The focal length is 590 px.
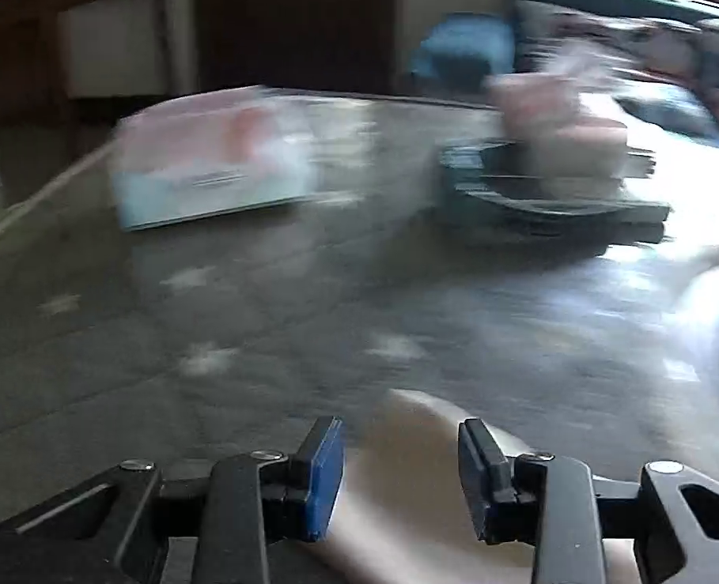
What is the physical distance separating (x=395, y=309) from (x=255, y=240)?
0.102m

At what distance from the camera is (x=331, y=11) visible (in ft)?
6.890

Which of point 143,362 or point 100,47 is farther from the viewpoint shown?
point 100,47

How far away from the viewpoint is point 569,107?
0.377 m

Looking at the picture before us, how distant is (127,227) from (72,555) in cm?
31.6

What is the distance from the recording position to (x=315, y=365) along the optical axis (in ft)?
0.836

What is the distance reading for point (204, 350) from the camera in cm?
26.3

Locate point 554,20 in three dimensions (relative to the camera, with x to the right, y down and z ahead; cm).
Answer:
(60.6, -86.1, 164.2)

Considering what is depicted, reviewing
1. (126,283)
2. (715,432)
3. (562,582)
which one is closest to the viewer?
(562,582)

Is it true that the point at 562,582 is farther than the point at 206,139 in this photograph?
No

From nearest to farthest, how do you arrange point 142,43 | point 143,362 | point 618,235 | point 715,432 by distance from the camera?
1. point 715,432
2. point 143,362
3. point 618,235
4. point 142,43

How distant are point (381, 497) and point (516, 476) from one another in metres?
0.101

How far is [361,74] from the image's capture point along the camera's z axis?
7.207 ft

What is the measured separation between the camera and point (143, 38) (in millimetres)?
2128

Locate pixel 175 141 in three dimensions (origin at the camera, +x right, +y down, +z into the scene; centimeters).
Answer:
(-11.0, -8.9, 33.0)

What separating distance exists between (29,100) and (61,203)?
2433 mm

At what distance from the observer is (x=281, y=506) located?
9.8 centimetres

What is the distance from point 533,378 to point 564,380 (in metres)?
0.014

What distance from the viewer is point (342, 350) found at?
0.264m

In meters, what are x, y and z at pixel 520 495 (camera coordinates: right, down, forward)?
(0.029, 0.038, 0.101)

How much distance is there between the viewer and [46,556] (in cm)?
6.4

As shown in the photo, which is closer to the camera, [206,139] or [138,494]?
[138,494]

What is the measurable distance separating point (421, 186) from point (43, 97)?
2479mm
